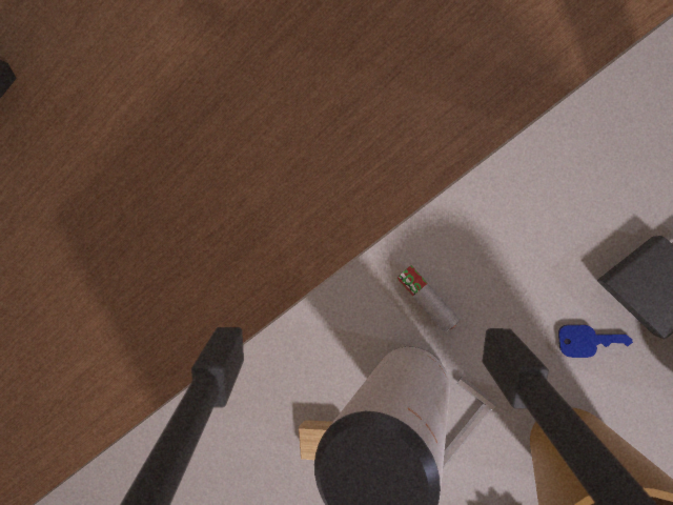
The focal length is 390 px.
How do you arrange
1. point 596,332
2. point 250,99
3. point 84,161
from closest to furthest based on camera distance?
point 596,332, point 250,99, point 84,161

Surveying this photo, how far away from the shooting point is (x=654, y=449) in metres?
0.240

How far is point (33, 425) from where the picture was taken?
133.0 cm

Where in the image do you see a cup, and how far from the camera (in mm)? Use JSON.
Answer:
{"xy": [565, 483], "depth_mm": 171}

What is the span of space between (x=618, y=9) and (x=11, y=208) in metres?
1.859

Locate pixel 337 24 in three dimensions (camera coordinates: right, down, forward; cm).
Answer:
(0.1, -59.0, 101.5)

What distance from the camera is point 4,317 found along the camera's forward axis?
1.380 meters

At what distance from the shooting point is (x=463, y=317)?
0.903 feet

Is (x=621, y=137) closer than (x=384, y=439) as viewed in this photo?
No

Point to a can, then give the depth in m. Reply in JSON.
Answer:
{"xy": [388, 436], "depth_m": 0.156}

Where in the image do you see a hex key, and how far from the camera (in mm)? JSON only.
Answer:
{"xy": [472, 421], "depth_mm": 267}

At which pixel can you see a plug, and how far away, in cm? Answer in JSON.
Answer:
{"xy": [646, 285], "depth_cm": 23.0}

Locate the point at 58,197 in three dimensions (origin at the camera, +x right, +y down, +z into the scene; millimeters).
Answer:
(-930, -185, 1309)

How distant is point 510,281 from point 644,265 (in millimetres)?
73

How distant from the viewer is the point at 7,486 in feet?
4.473

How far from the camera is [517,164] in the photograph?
266 mm

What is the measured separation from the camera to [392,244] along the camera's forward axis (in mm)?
291

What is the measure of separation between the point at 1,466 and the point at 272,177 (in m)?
1.419

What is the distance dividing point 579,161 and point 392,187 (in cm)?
71.8

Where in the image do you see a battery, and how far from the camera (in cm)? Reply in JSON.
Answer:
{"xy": [428, 299], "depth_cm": 26.9}

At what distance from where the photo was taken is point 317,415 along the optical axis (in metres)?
0.308
